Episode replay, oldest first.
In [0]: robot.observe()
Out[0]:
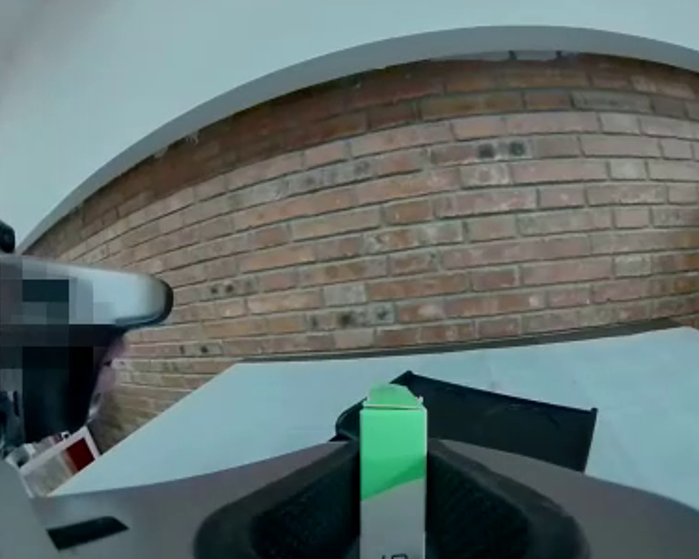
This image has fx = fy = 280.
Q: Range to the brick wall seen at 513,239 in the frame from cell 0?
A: 55.7 centimeters
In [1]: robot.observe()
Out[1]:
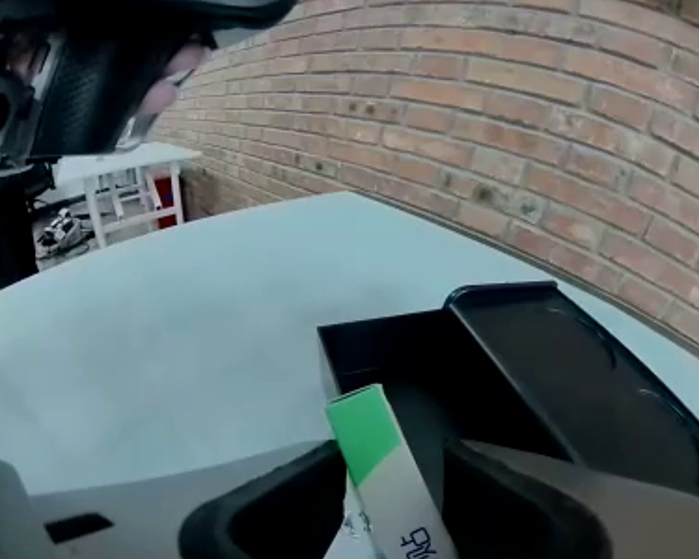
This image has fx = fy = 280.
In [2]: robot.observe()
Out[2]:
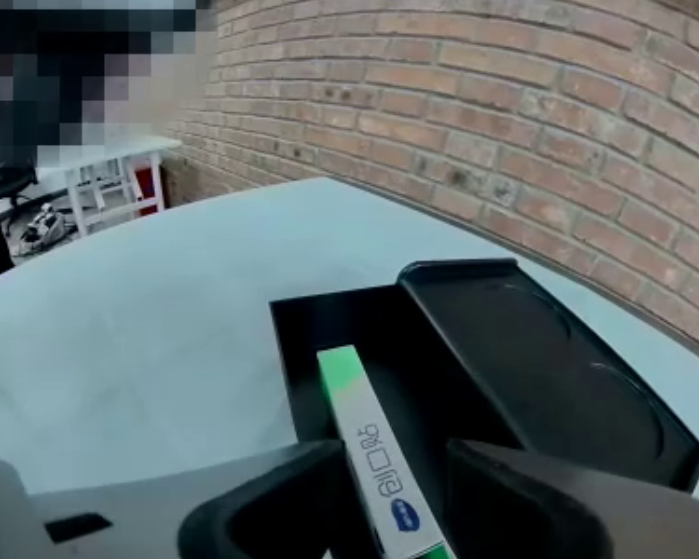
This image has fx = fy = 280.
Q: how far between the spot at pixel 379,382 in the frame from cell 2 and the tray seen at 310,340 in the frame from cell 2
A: 6.6 centimeters
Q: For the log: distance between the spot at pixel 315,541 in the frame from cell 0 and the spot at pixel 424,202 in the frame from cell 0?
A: 62.5 centimeters
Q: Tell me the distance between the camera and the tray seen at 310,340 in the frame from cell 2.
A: 21.9 centimeters
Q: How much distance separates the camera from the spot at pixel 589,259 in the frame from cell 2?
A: 41.0 centimeters
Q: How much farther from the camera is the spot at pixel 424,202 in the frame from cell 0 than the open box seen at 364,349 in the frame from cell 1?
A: 40.3 centimeters
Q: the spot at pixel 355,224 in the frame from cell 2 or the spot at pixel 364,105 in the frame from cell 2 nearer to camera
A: The spot at pixel 355,224 in the frame from cell 2
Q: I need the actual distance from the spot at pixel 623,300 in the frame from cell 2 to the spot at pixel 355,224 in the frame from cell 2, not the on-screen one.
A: 52.6 centimeters
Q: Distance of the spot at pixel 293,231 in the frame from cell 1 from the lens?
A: 47.9 centimeters
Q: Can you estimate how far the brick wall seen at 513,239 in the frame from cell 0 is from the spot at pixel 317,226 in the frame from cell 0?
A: 45.9 centimeters
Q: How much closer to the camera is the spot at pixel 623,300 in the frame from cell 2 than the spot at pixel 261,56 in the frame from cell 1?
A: 48.9 centimeters
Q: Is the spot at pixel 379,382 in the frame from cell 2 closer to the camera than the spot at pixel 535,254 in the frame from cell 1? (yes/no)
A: Yes
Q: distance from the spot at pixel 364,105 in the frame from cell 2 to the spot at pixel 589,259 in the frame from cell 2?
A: 59.7 centimeters
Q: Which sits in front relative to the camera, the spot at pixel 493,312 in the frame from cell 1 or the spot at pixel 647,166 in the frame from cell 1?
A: The spot at pixel 493,312 in the frame from cell 1
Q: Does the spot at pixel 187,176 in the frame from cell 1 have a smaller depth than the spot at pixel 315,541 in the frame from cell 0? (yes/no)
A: No
